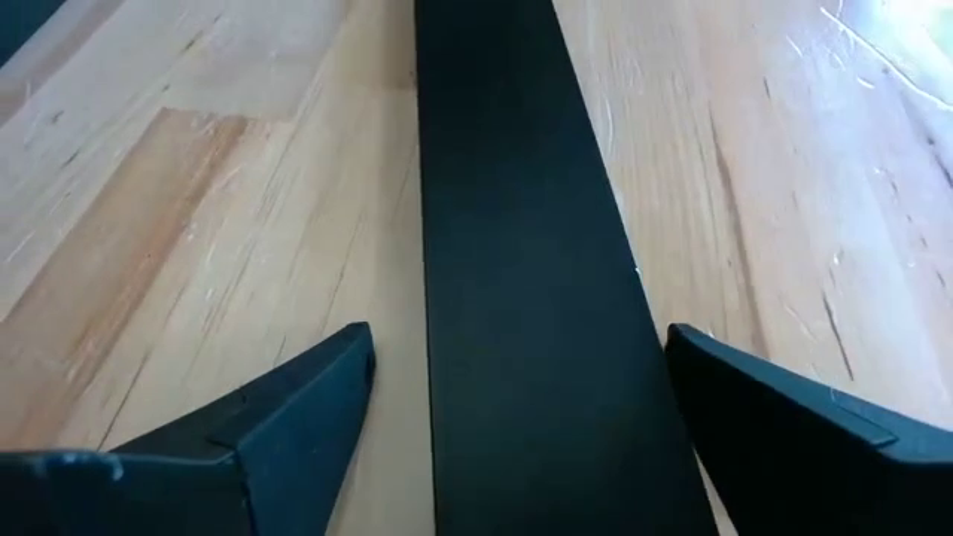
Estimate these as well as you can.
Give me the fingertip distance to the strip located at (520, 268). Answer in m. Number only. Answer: 0.019
